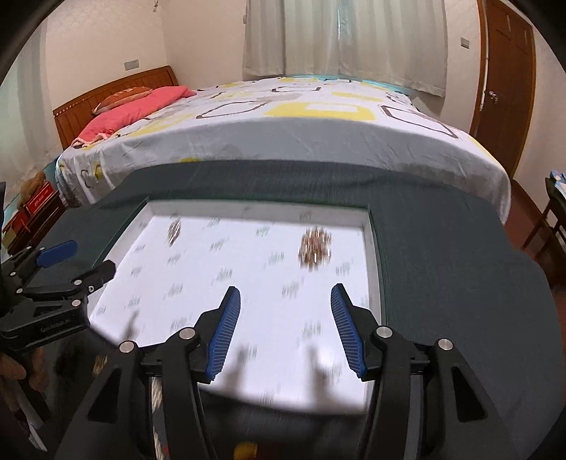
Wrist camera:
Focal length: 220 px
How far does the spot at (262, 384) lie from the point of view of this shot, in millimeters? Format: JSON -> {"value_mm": 147}
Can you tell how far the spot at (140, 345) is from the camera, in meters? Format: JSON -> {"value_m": 0.16}
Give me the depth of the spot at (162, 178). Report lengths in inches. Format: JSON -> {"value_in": 17}
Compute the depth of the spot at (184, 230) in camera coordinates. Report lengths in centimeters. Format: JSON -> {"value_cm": 28}
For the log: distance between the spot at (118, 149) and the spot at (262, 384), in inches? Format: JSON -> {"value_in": 33}
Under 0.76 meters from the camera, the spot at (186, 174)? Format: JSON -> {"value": true}
